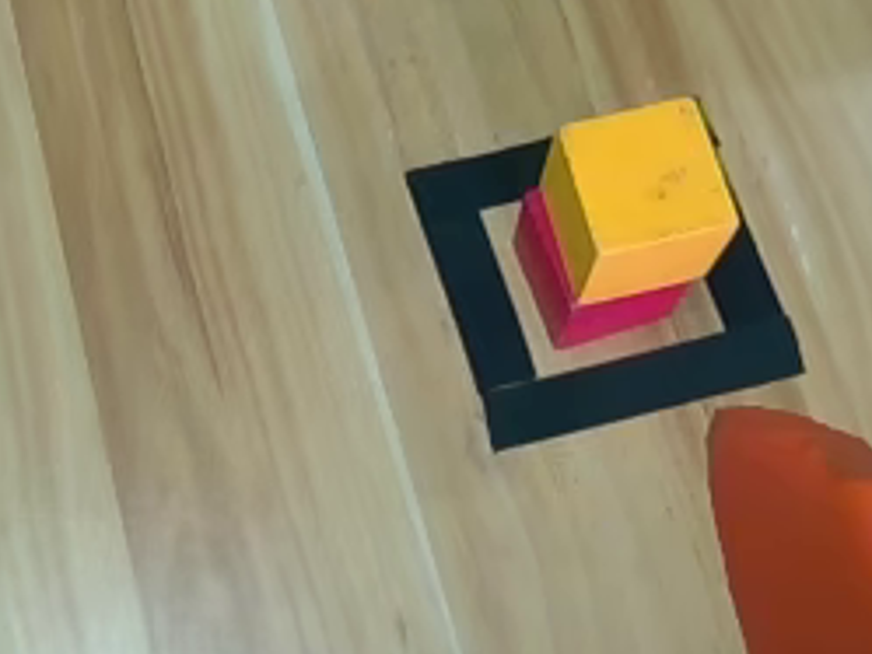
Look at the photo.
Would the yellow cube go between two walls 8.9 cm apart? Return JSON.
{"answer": true}

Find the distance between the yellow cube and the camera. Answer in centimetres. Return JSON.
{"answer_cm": 37.2}

